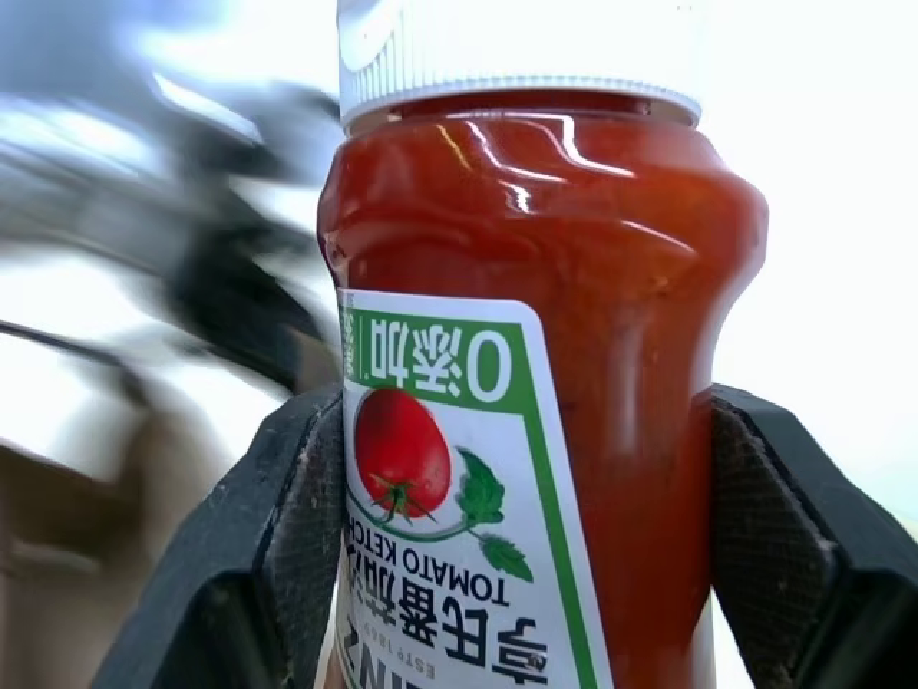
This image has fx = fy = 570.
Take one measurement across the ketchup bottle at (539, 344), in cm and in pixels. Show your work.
Physical span ≈ 5.0 cm
Opposite edges: (343, 344), (713, 344)
Span in the image = 713 − 343 = 370 px
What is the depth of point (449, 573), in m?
0.073
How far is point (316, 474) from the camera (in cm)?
7.7
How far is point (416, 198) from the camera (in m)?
0.066
